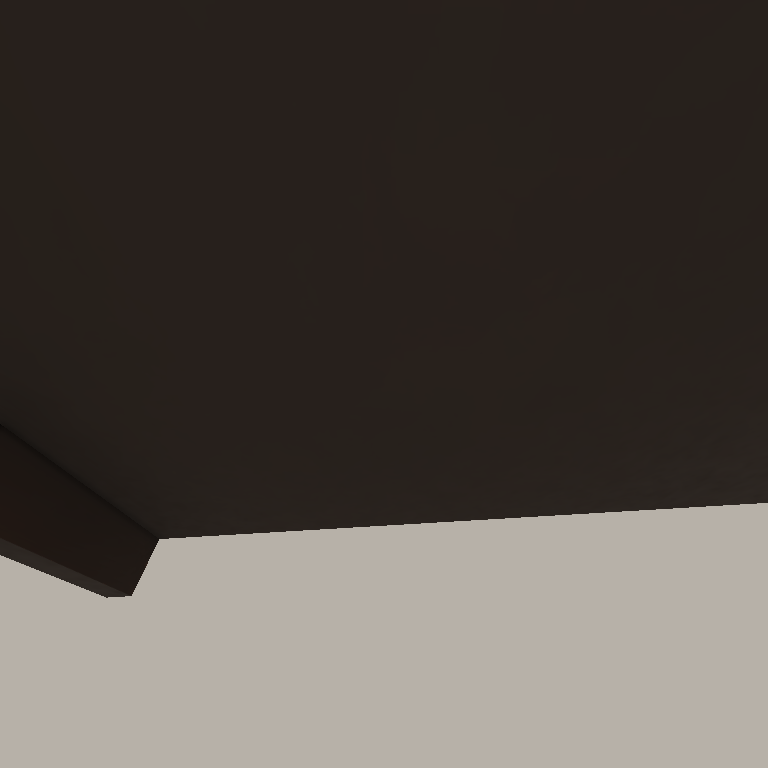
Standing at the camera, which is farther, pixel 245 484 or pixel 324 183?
pixel 245 484

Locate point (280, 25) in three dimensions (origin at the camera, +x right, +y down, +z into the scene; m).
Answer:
(-0.101, -0.349, 0.295)

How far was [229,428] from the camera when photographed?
690mm

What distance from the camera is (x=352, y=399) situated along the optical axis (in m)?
0.643

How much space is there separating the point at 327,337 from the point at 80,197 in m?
0.357

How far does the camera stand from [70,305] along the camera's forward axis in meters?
0.479

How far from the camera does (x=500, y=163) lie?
0.376 m

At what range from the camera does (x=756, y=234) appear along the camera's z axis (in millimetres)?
446

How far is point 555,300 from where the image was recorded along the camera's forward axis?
0.505m

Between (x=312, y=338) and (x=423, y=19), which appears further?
(x=312, y=338)

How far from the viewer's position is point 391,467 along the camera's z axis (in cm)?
82.3

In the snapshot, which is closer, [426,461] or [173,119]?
[173,119]

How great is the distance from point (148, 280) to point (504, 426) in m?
0.742

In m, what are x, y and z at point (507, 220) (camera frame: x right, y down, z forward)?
(0.171, -0.227, 0.420)

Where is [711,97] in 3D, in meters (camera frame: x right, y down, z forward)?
(0.370, -0.324, 0.343)

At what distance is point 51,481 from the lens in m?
0.743

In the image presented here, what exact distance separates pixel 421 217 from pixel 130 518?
1.207m

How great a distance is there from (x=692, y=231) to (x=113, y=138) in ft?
2.510

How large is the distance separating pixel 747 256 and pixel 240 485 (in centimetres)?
114.8

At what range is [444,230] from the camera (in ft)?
1.397

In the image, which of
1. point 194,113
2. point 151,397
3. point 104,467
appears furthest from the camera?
point 104,467

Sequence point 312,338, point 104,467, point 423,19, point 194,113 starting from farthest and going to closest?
point 104,467 > point 312,338 > point 194,113 > point 423,19

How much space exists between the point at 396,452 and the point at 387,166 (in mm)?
601
